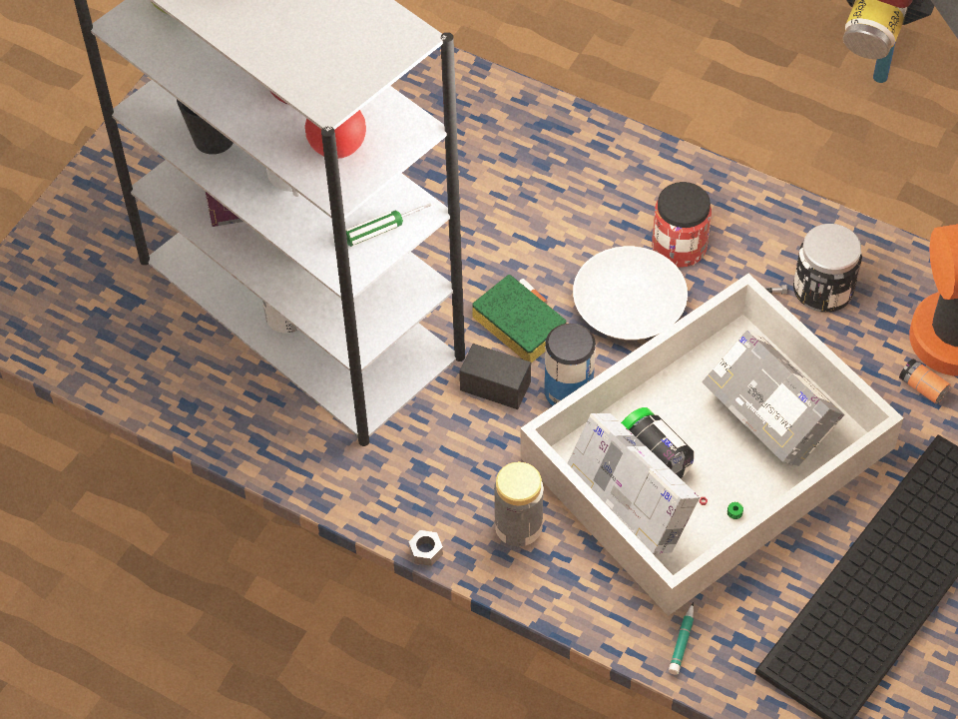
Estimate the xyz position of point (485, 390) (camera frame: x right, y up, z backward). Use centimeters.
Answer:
(0.9, -4.2, -281.4)

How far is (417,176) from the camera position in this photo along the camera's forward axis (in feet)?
10.00

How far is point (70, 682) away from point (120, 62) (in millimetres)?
1317

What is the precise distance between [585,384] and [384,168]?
1.570 feet

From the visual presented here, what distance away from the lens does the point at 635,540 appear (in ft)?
8.60

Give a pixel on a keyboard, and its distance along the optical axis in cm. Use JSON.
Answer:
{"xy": [874, 594], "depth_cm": 263.9}

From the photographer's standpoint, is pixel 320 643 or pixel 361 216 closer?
pixel 361 216

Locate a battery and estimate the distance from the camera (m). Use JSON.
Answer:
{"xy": [924, 380], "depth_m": 2.801}

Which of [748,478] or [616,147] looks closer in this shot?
[748,478]

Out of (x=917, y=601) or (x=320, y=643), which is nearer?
(x=917, y=601)

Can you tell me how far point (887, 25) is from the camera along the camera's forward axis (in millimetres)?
2946

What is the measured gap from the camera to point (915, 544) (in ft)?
8.80

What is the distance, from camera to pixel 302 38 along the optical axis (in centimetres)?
233.8

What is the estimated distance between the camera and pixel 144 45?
255.0 centimetres

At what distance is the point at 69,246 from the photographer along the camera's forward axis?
2.99 meters

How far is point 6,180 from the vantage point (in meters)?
3.90

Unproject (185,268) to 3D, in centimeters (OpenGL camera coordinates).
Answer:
(-41.7, 13.0, -295.6)

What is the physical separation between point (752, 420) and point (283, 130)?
29.06 inches

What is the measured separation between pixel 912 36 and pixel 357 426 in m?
1.80
